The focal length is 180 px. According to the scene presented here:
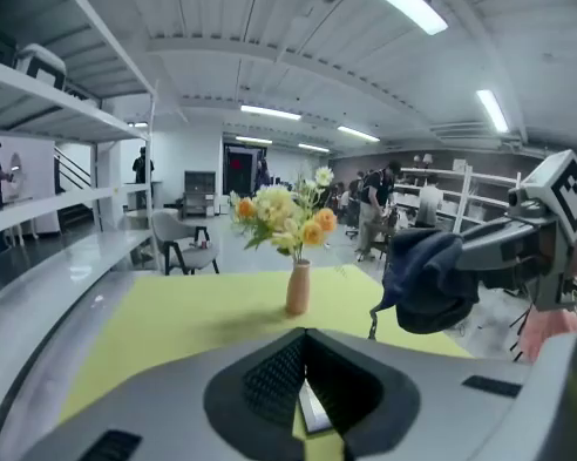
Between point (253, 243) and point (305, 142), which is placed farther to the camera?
point (305, 142)

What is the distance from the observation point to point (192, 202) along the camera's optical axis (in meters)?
4.66

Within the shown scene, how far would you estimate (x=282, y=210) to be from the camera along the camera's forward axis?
32.3cm

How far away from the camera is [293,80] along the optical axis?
2.57 meters

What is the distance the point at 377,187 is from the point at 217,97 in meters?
3.76

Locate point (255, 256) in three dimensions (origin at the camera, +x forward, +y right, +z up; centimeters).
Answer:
(274.1, -52.7, -40.2)

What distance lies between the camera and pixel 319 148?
495.5cm

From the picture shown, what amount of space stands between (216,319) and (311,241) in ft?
0.96

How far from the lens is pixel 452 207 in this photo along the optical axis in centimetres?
274.7

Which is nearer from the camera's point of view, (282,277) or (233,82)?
(282,277)

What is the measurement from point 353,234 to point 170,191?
5012 mm

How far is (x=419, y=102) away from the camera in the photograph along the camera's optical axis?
2.34 m

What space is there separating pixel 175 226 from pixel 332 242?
2.94 m

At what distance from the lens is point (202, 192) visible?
465.0 centimetres

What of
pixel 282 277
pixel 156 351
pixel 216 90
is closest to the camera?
pixel 156 351

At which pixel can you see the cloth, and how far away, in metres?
(428,278), 0.146 metres

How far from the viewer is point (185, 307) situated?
0.39m

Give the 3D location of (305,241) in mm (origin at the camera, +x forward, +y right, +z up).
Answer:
(279, 27, -17)
